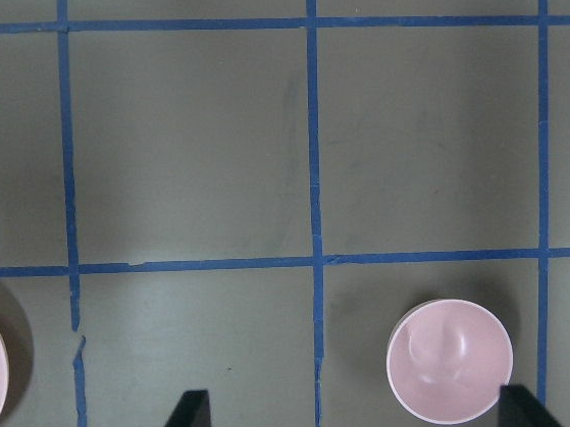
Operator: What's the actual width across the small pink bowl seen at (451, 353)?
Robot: Probably around 117 millimetres.
